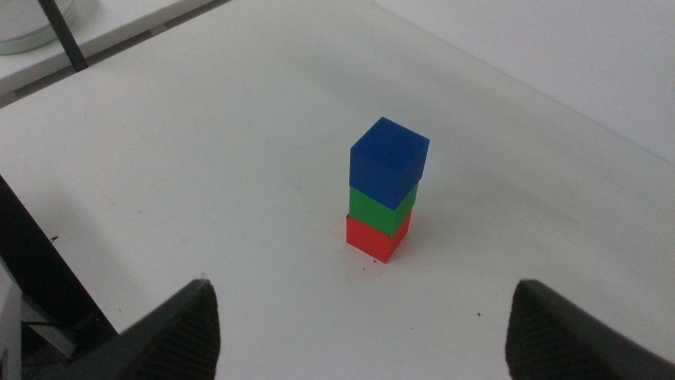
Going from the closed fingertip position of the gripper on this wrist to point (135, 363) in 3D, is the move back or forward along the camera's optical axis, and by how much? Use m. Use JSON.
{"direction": "back", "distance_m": 0.040}

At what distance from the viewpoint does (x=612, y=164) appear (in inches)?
23.97

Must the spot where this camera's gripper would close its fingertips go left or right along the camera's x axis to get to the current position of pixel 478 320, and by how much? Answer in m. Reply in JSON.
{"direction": "right", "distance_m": 0.138}

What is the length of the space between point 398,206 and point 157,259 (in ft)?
0.848

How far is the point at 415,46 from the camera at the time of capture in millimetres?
760

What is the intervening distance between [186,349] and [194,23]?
0.766 metres

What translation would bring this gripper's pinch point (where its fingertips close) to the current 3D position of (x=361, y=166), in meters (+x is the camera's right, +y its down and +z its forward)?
(0.019, -0.055, 0.293)

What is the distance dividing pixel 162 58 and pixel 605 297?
654 mm

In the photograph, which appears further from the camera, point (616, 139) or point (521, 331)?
point (616, 139)

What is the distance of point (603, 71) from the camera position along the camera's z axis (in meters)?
0.594

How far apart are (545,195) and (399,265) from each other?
212 millimetres

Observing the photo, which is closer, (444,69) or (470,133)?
(470,133)

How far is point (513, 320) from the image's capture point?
0.115 metres

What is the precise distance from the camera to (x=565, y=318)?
0.308ft

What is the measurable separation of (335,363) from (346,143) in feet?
0.940

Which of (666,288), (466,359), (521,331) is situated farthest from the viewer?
(666,288)

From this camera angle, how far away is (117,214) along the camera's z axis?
1.753 ft

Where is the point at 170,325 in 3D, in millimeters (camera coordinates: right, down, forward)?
(-31, 26, 92)

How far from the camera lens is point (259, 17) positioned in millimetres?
797

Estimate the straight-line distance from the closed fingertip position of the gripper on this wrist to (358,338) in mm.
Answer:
351

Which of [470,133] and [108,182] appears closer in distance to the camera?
[108,182]

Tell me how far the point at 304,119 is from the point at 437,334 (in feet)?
1.079

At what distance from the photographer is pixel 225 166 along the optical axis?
1.916ft

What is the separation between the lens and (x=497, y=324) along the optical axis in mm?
467

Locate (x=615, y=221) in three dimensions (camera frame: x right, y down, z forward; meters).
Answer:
(0.330, 0.033, 0.554)

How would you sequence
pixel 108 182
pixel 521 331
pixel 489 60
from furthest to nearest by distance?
pixel 489 60 > pixel 108 182 > pixel 521 331

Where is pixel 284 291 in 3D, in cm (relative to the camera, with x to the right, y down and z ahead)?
(-4.7, 10.0, 48.1)
